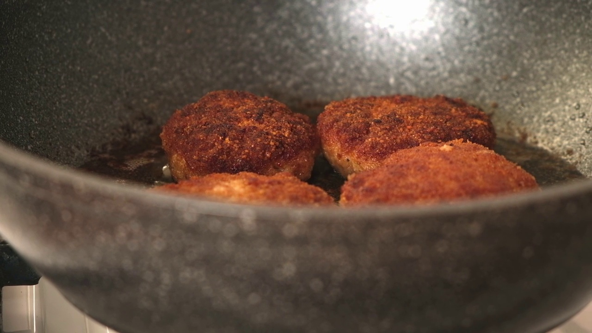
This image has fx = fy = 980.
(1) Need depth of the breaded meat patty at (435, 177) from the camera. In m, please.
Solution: 0.42 metres
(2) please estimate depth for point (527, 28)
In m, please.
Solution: 0.57 metres
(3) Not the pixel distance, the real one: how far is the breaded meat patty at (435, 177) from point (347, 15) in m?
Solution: 0.21 metres
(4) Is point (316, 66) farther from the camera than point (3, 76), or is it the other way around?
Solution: point (316, 66)
